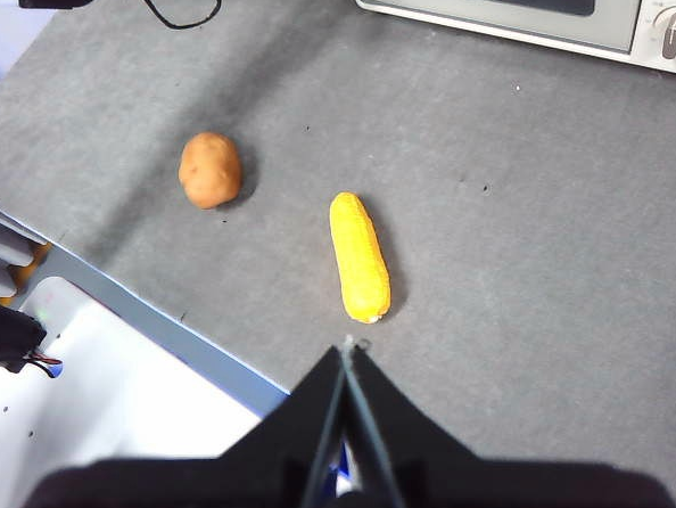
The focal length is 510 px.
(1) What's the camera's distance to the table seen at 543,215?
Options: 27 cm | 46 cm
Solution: 46 cm
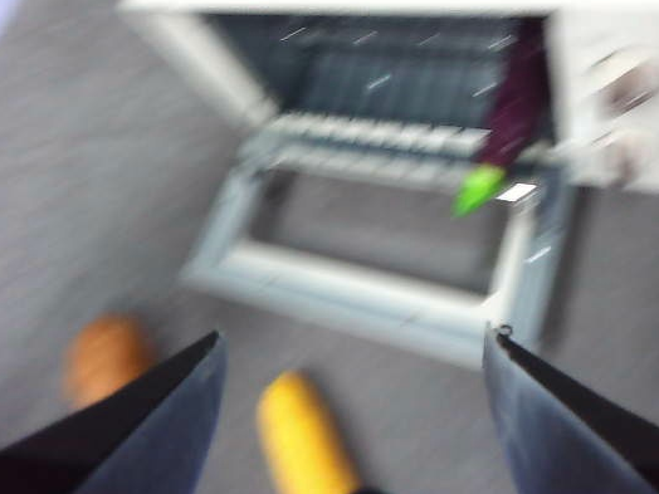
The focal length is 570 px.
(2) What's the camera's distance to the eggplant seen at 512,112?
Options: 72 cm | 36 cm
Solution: 36 cm
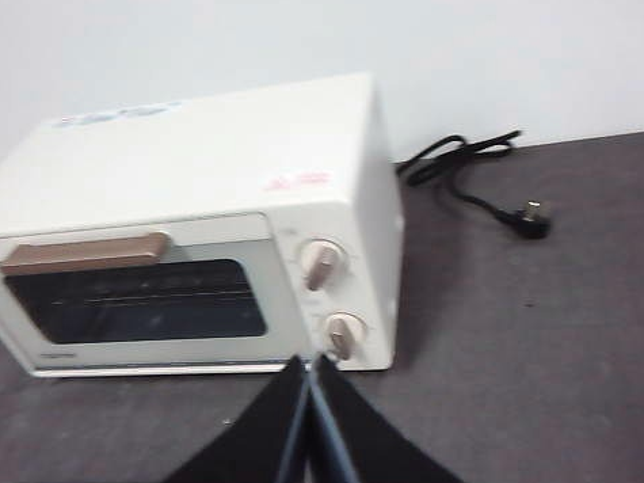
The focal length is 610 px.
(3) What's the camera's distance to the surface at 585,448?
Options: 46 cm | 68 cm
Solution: 46 cm
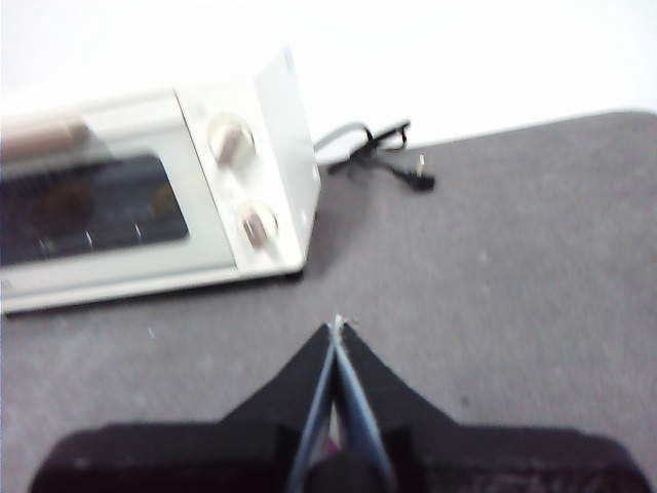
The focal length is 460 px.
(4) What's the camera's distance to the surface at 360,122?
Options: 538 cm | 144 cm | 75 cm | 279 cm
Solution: 75 cm
